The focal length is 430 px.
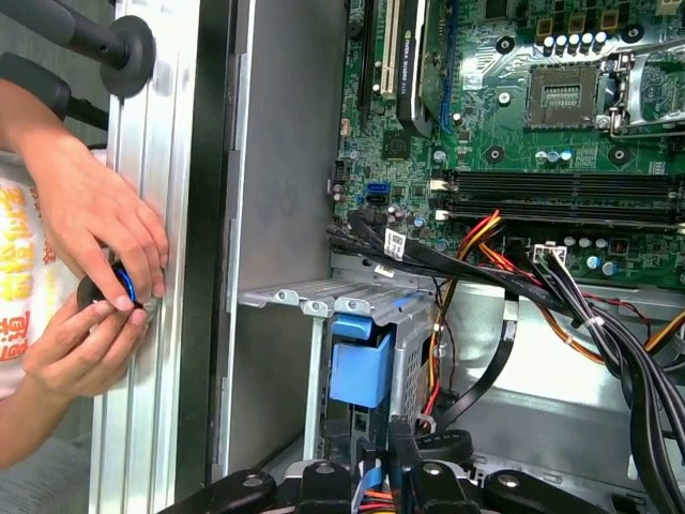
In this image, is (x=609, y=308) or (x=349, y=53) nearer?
(x=609, y=308)

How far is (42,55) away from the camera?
156.6cm

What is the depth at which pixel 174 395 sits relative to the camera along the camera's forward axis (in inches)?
17.35

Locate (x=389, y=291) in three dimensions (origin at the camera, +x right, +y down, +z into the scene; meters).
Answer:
(0.031, 0.019, 0.270)

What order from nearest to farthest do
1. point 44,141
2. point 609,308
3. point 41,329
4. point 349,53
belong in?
point 609,308
point 349,53
point 44,141
point 41,329

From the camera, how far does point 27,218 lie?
0.528m

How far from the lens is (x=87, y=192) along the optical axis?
0.414m

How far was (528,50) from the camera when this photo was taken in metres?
0.282

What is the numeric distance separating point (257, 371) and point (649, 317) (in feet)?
0.820

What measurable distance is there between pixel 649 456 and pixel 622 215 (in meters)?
0.141

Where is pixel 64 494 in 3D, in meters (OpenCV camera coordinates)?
(-0.594, 0.501, 0.905)

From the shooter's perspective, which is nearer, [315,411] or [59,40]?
[315,411]

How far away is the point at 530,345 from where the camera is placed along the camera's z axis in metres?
0.305

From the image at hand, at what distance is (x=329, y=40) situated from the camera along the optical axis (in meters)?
0.309

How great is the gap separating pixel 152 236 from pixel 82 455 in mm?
845

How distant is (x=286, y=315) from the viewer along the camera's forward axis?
0.297 m

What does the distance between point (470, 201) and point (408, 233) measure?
0.050 meters

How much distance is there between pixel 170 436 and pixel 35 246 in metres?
0.309

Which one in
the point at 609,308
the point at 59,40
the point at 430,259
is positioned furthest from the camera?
the point at 59,40

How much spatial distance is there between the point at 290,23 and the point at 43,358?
0.370 m

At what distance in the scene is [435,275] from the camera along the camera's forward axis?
0.825ft

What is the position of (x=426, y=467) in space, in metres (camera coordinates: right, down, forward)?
(0.023, 0.055, 0.114)
